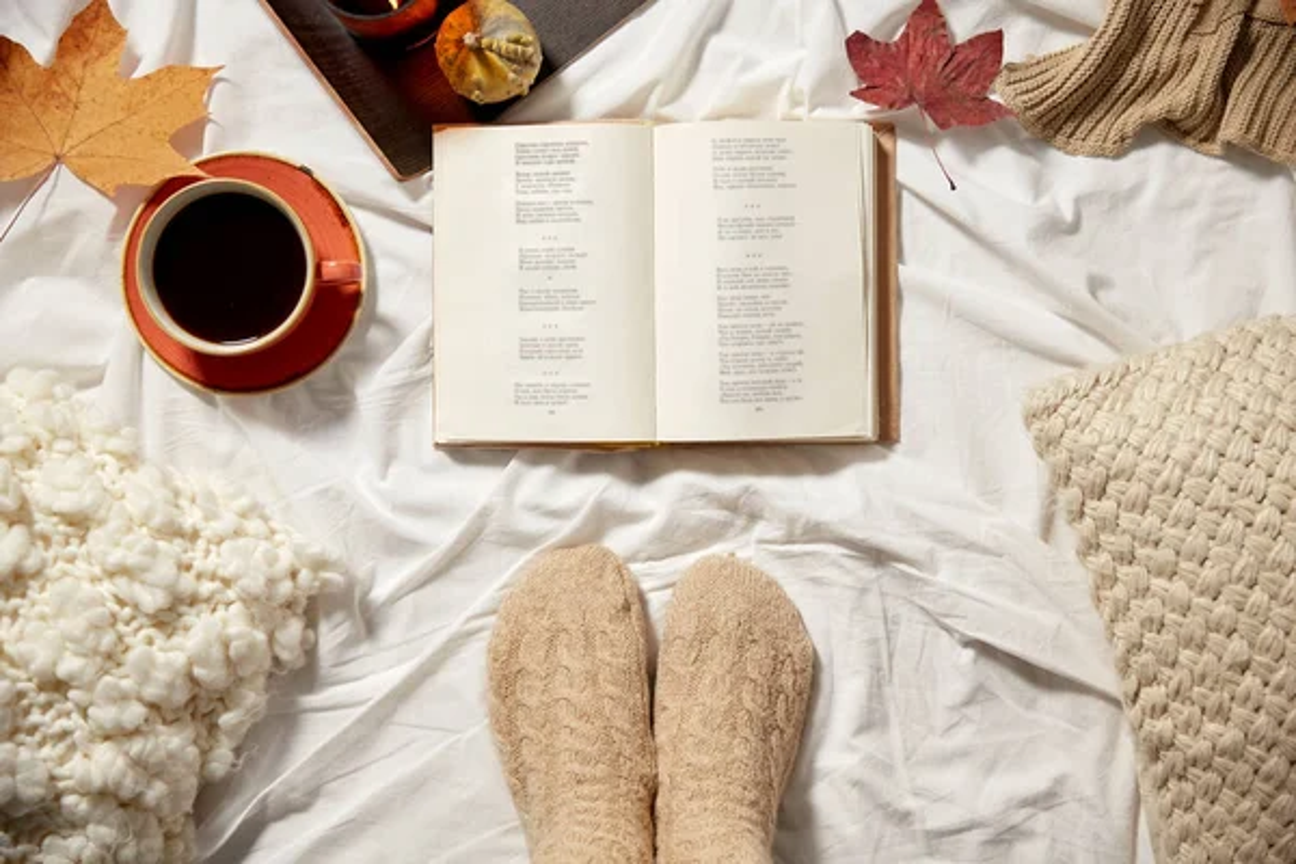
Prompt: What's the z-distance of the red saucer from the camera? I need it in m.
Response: 0.91

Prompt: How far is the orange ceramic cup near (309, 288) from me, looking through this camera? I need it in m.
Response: 0.86

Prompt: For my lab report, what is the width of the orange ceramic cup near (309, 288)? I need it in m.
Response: 0.09

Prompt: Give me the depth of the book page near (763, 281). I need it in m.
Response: 0.91

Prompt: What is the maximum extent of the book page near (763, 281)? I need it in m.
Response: 0.17

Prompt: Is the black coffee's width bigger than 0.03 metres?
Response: yes

